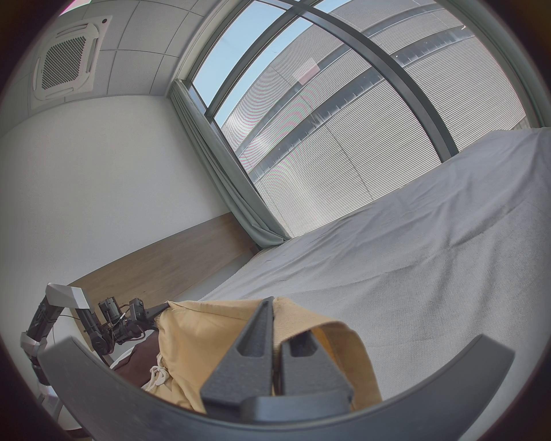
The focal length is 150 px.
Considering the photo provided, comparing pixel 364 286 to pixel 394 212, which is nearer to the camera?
pixel 364 286

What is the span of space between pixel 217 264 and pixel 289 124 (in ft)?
3.964

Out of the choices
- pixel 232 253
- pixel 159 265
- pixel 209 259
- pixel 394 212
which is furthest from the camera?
pixel 232 253

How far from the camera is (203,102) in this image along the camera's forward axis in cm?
146.9

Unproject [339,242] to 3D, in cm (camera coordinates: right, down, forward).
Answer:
(24.3, 8.3, 53.6)

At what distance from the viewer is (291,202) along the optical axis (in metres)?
1.192

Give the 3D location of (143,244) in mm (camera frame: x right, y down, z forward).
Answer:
(-893, 164, 795)

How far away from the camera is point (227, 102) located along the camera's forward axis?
4.226ft

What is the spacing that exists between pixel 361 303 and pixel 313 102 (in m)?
1.204

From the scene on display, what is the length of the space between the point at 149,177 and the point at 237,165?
0.772m

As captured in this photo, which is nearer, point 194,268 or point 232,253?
point 194,268

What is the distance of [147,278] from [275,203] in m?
1.092

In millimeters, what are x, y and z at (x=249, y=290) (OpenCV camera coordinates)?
(-106, 285, 569)

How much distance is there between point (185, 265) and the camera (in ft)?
3.009

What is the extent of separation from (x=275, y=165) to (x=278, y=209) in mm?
367

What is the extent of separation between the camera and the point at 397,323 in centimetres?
13.3

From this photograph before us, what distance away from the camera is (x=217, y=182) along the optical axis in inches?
51.63

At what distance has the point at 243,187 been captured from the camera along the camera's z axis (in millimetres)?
1234

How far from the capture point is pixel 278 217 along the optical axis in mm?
1285

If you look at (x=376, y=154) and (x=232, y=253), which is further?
(x=232, y=253)

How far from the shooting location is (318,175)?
40.35 inches

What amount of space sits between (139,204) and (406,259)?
144.0 cm

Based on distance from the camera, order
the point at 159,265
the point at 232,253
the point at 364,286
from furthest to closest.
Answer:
1. the point at 232,253
2. the point at 159,265
3. the point at 364,286
